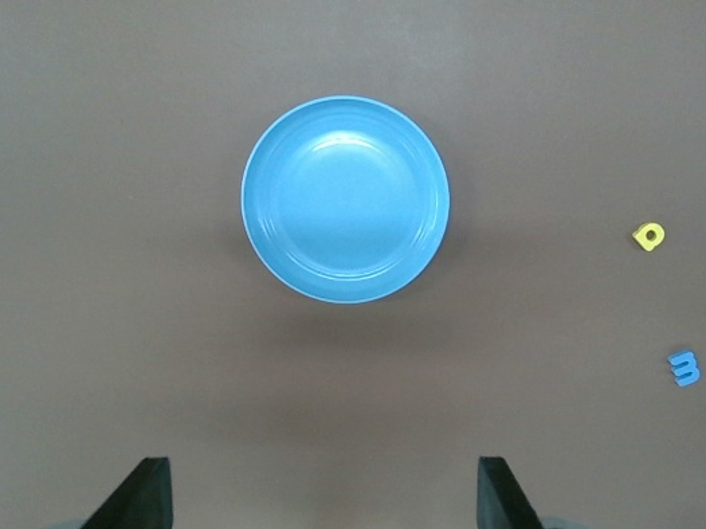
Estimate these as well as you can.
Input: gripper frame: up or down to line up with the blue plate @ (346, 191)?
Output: Up.
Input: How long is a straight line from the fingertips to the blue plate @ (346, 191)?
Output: Around 37.0 centimeters.
